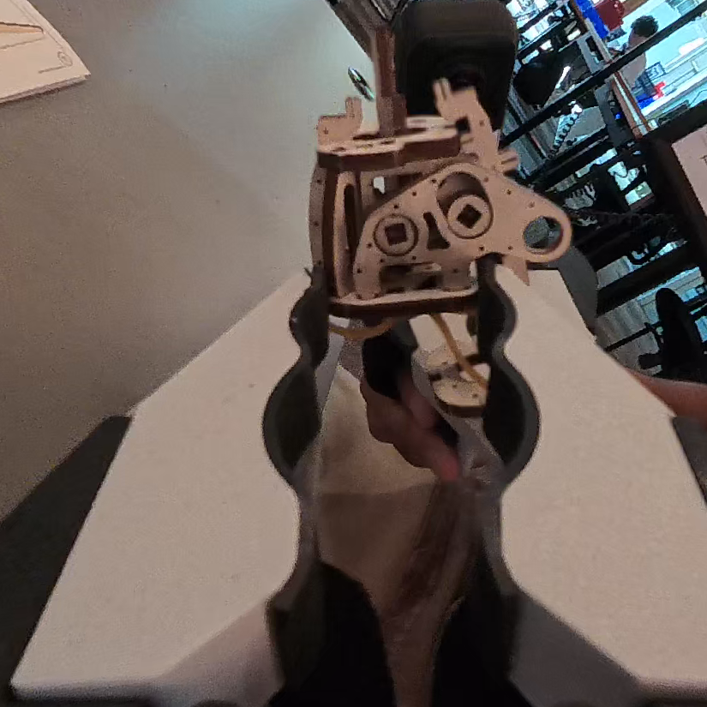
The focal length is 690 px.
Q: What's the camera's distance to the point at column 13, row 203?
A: Looks like 25.9 centimetres.
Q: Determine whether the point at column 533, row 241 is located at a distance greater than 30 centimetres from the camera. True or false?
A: false
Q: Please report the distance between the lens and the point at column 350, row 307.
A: 14.4 centimetres from the camera.
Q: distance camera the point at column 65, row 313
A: 25.3 centimetres, roughly.
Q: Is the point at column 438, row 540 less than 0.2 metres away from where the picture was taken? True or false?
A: false
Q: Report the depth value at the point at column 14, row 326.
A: The depth is 23.5 centimetres.
